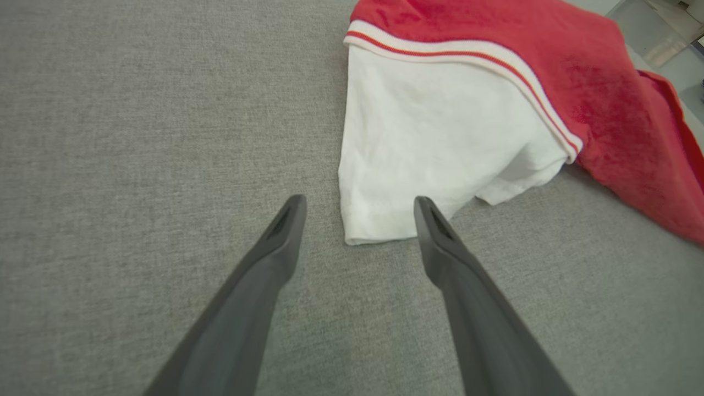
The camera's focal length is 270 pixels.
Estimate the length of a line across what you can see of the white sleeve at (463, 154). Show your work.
Physical size ≈ 12.3 cm
Opposite edges: (343, 144), (562, 163)
Size in the image = sqrt((562 - 343)^2 + (163 - 144)^2) = 220 px
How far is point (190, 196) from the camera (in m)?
0.12
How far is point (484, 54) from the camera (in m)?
0.14
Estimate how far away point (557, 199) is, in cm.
18.2
